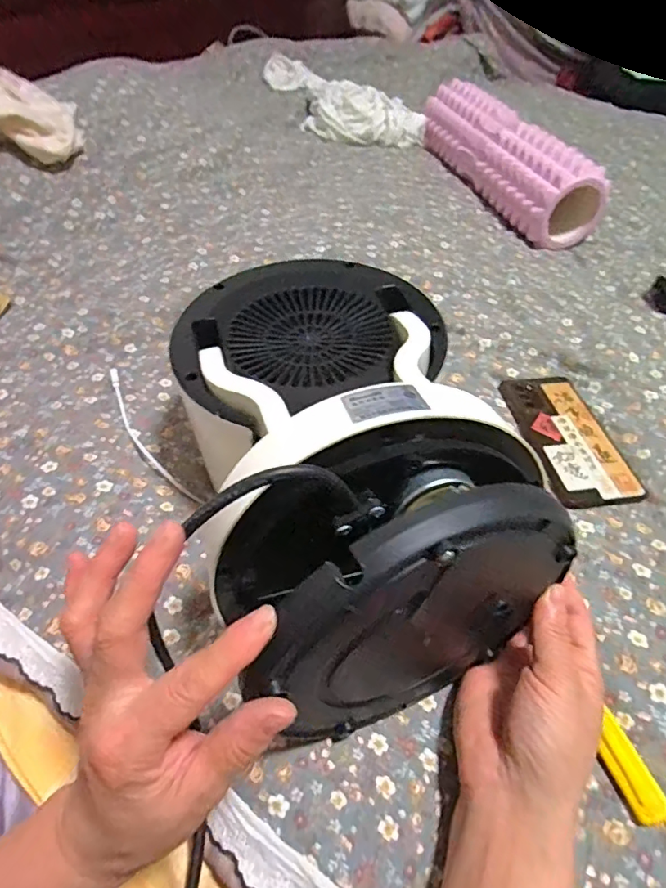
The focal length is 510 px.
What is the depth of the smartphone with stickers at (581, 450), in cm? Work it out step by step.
Opposite edges: (521, 379), (609, 505)
Physical size: about 14.9 cm
Apparent size = sqrt((609 - 521)^2 + (505 - 379)^2) = 154 px
Distance from the camera = focal length * physical size / apparent size = 510 * 14.9 / 154 = 49.3 cm
